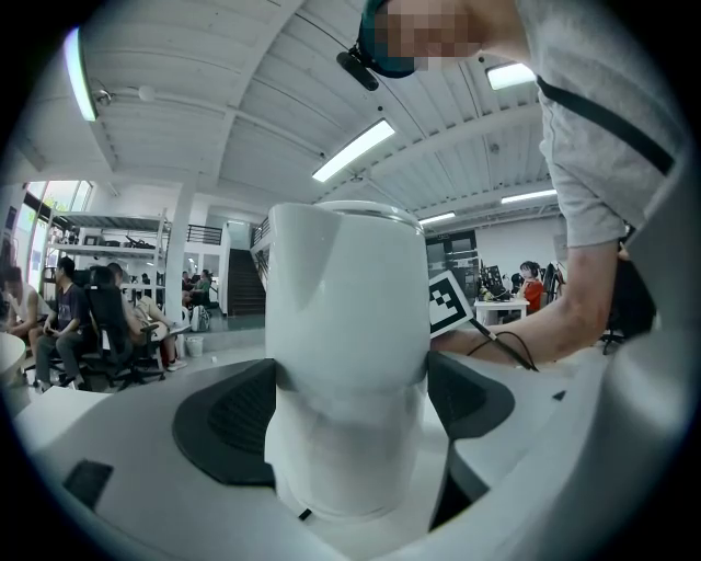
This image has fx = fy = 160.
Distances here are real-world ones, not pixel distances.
The straight-line distance between the spot at (248, 231) and the spot at (220, 196) is 19 feet.
The straight-line distance between the spot at (454, 182) and the spot at (468, 278) is 9 feet.
The straight-line distance between the spot at (279, 175) and the spot at (426, 149) is 7 feet.
Of the pair the spot at (454, 182) and the spot at (248, 231), the one farther out is the spot at (248, 231).
